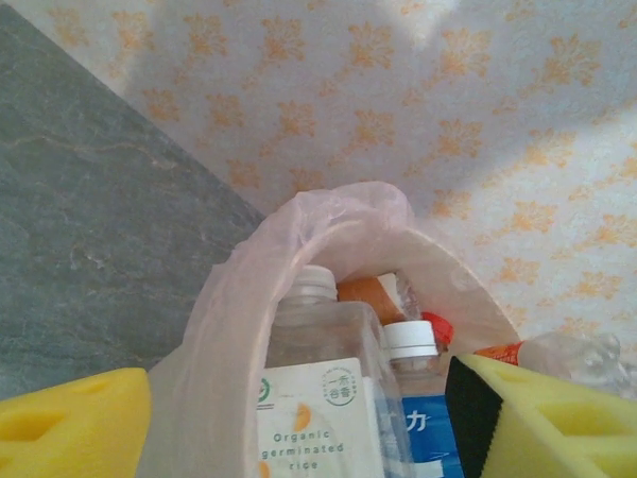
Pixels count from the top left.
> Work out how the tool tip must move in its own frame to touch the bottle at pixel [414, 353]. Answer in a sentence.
Move the gripper 6.9cm right, 10.4cm down and 12.0cm forward.
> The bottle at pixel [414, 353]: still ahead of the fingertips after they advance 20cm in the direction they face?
No
